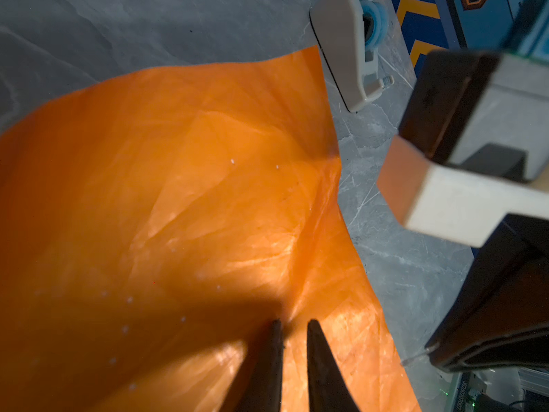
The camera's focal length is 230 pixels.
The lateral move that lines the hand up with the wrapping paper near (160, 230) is 4 cm to the left.
